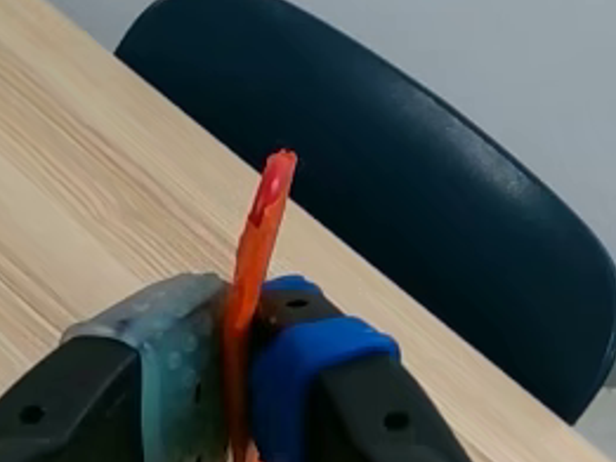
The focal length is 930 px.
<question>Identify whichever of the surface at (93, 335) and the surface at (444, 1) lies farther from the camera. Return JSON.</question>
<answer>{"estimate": "surface at (444, 1)"}</answer>
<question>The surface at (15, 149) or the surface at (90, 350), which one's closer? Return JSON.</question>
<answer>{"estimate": "surface at (90, 350)"}</answer>
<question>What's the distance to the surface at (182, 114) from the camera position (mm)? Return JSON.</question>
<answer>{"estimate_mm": 682}</answer>
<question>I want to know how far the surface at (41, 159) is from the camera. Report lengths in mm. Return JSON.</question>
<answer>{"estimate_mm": 590}</answer>
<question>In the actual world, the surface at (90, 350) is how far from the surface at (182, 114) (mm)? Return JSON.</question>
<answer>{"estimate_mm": 593}</answer>
